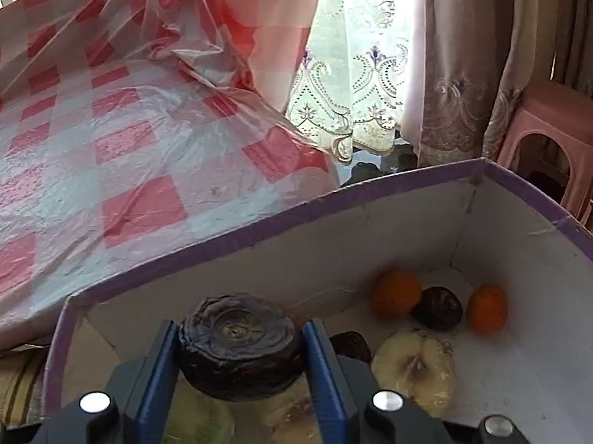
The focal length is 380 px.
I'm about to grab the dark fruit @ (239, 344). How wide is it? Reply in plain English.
Just about 3.5 cm.
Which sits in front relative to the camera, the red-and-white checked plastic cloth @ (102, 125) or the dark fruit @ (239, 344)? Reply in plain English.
The dark fruit is the nearer one.
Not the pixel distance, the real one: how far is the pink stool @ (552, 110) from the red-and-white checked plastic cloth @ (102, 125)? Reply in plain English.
approx 99.8 cm
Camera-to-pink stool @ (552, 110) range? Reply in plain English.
68.4 cm from the camera.
